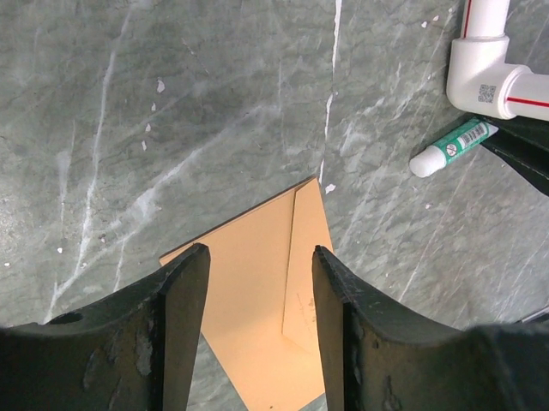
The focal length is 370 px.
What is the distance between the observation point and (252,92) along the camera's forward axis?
7.93 inches

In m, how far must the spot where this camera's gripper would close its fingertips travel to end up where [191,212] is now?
0.08

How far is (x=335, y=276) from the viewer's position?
0.344 feet

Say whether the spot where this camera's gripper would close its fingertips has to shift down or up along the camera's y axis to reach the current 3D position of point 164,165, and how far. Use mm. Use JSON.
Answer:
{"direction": "up", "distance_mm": 39}

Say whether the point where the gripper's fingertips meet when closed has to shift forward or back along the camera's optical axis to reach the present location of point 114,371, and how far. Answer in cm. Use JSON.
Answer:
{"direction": "back", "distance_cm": 8.9}

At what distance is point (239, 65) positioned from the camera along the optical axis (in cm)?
19.2

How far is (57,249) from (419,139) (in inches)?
9.80

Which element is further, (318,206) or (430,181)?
(430,181)

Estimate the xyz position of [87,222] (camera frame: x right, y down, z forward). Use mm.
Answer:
(-95, 8, 186)

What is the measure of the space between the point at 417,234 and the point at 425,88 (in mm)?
127

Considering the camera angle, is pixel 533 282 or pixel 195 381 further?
pixel 533 282

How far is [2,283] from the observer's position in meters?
0.18

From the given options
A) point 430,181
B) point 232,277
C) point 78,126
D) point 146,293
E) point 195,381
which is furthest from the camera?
point 430,181

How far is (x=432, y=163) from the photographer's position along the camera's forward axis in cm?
27.3

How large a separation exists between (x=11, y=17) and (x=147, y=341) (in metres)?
0.14

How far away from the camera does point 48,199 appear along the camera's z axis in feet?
0.57

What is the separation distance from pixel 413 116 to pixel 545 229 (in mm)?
311

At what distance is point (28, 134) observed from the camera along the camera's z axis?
0.16m

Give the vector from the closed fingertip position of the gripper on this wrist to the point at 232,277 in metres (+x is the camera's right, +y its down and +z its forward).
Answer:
(-0.022, 0.029, 0.093)

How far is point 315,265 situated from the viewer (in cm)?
12.8

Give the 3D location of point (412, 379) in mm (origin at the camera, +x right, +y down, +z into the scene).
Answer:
(18, 23, 48)

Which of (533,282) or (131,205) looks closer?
(131,205)

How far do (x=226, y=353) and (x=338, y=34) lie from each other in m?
0.23

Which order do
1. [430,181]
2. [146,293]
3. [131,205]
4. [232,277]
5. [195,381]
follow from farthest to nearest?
1. [430,181]
2. [195,381]
3. [232,277]
4. [131,205]
5. [146,293]

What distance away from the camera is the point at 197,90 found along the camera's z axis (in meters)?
0.19

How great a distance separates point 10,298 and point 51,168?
7.1 cm

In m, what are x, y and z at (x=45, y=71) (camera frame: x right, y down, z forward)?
(-0.096, -0.056, 0.154)
